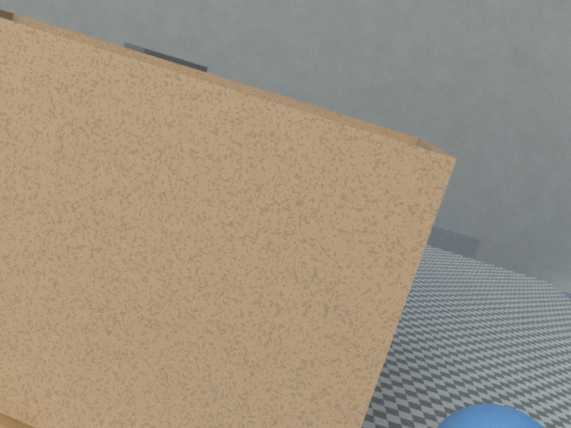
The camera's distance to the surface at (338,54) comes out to 404 cm.
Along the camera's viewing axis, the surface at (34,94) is 26 cm out.
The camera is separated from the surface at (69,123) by 25 cm.
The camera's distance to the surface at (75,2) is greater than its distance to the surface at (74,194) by 327 cm.
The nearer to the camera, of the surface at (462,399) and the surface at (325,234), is the surface at (325,234).
